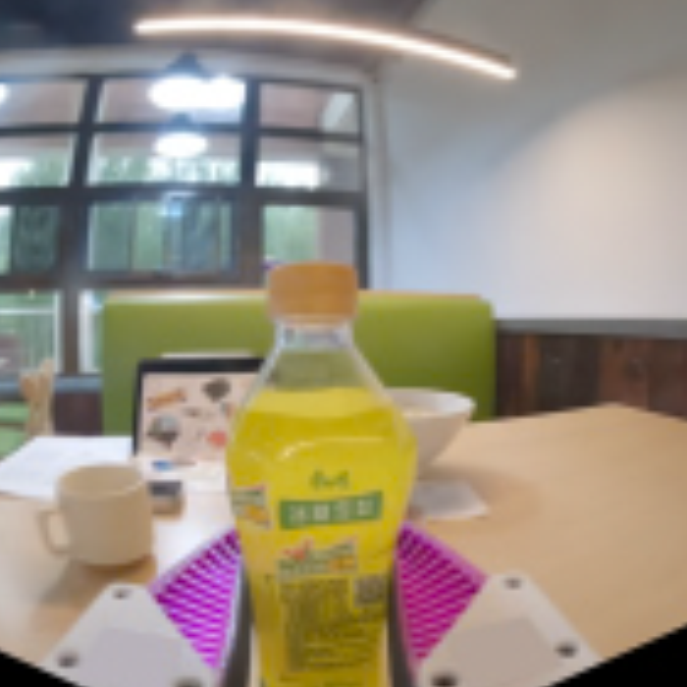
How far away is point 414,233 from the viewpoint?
278.1 cm

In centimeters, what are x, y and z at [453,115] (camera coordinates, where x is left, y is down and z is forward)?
(-64.8, -130.5, 215.0)

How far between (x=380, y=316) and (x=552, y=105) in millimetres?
1157

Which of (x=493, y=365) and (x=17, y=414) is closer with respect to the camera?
(x=493, y=365)

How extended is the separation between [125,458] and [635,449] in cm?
84.7

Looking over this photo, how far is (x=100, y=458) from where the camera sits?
56.7cm

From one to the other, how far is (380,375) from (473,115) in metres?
1.552

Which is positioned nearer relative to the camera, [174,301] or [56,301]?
[174,301]

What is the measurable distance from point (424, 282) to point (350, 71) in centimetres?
215.7

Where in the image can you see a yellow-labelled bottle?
(316,498)

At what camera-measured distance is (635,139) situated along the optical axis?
1021mm

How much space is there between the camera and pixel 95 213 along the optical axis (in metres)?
2.809

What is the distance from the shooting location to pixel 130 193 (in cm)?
289.2

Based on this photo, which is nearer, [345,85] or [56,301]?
[56,301]

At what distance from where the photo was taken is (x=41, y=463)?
501 mm

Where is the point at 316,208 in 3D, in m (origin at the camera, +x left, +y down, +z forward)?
(0.213, -1.120, 3.430)

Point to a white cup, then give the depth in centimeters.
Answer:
[100,507], 27.1 centimeters

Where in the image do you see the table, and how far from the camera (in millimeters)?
(650, 498), 399 millimeters

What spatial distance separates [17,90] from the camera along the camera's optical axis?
2.282 m

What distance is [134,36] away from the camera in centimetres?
240.6
